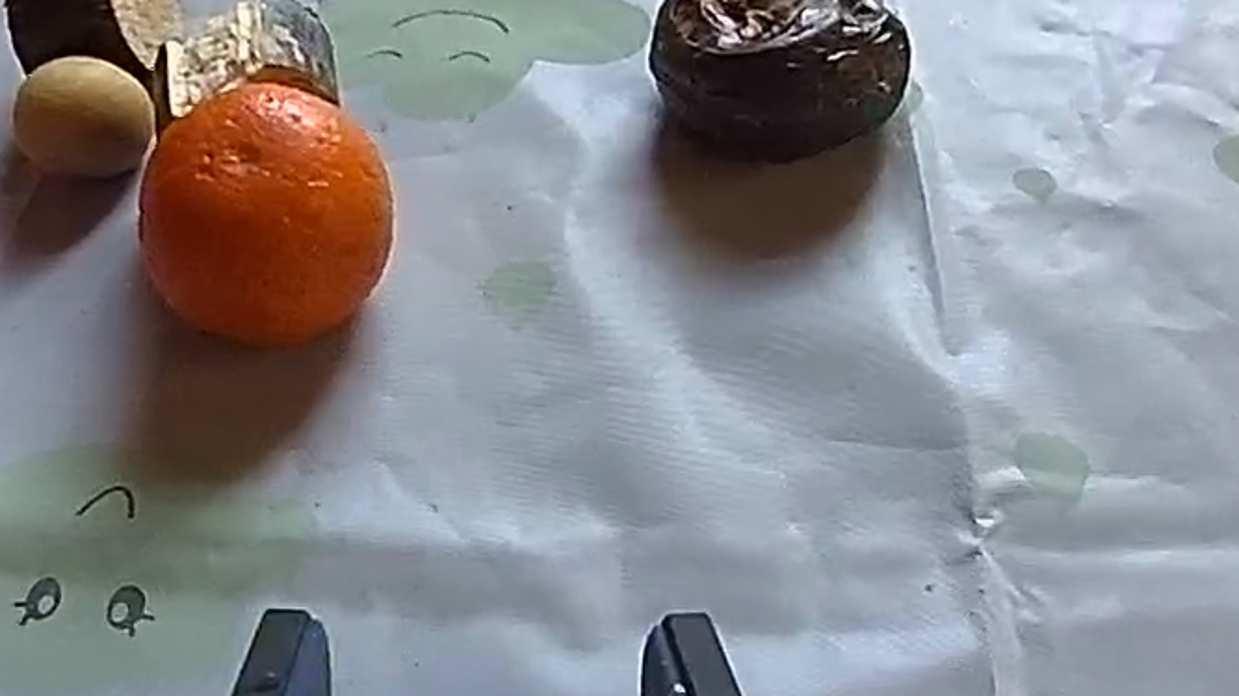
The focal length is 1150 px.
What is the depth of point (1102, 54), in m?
0.189
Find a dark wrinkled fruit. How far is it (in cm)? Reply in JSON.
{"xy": [782, 56], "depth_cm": 16.9}
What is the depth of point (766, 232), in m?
0.176
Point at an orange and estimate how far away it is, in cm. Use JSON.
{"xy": [266, 199], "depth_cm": 15.7}
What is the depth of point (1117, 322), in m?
0.153
